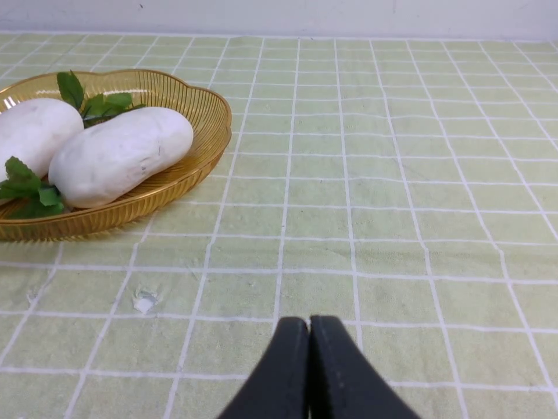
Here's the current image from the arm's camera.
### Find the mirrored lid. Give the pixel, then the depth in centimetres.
mirrored lid not visible

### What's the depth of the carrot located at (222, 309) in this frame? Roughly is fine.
no carrot in view

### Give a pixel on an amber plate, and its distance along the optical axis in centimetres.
(199, 110), 48 cm

